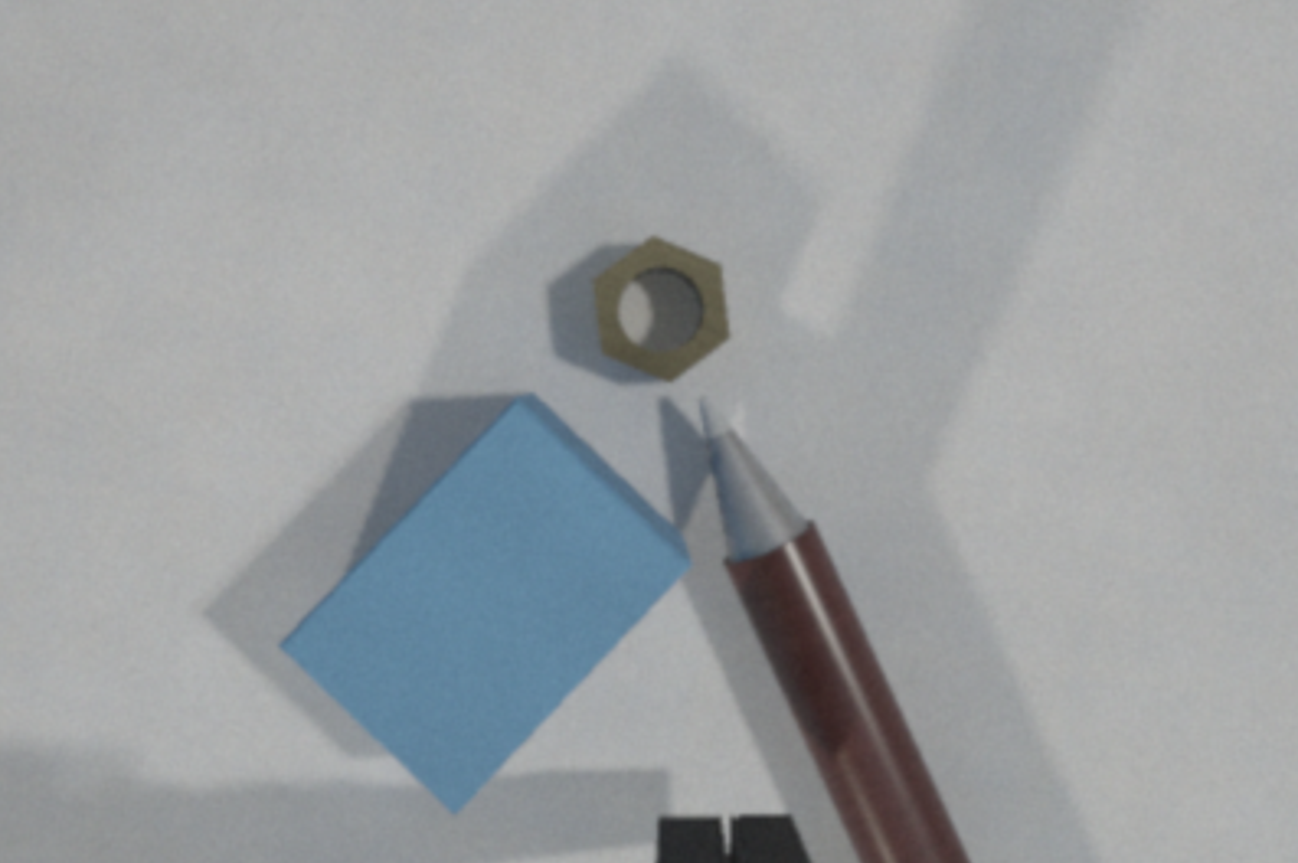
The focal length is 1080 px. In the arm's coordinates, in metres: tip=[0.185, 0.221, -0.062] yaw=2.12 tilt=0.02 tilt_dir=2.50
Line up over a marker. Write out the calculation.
Marker: at (871, 766)
Where the gripper would land: (713, 794)
Offset right in the image: about 0.021 m
Offset up in the image: about 0.009 m
Image right, in the arm's axes = (cos(yaw), sin(yaw)) = (cos(2.12), sin(2.12)) = (-0.522, 0.853)
Image up, in the arm's axes = (-sin(yaw), cos(yaw)) = (-0.853, -0.522)
Move = offset right * image right + offset up * image up = 0.021 * (-0.522, 0.853) + 0.009 * (-0.853, -0.522) = (-0.019, 0.013) m
New position = tip + move = (0.185, 0.221) + (-0.019, 0.013) = (0.166, 0.234) m
Length of the move = sqrt((-0.019)^2 + 0.013^2) = 0.023 m
Lined up before moving (within 0.02 m)? 0.023 >= 0.02, so no
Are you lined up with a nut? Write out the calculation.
Nut: at (678, 263)
Where the gripper would land: (713, 794)
Offset right in the image: about -0.005 m
Offset up in the image: about 0.082 m
Image right, in the arm's axes = (cos(yaw), sin(yaw)) = (cos(2.12), sin(2.12)) = (-0.522, 0.853)
Image up, in the arm's axes = (-sin(yaw), cos(yaw)) = (-0.853, -0.522)
Move = offset right * image right + offset up * image up = -0.005 * (-0.522, 0.853) + 0.082 * (-0.853, -0.522) = (-0.067, -0.047) m
New position = tip + move = (0.185, 0.221) + (-0.067, -0.047) = (0.118, 0.174) m
Length of the move = sqrt((-0.067)^2 + (-0.047)^2) = 0.082 m
Lined up (within 0.02 m)? 0.082 >= 0.02, so no
